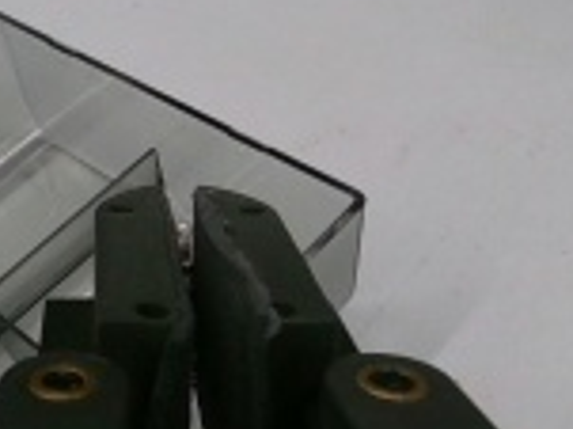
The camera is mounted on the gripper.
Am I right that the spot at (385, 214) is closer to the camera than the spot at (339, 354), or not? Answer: No
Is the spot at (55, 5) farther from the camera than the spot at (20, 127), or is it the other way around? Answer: The spot at (55, 5)
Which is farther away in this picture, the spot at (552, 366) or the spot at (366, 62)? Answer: The spot at (366, 62)
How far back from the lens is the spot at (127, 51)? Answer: 27.5 cm
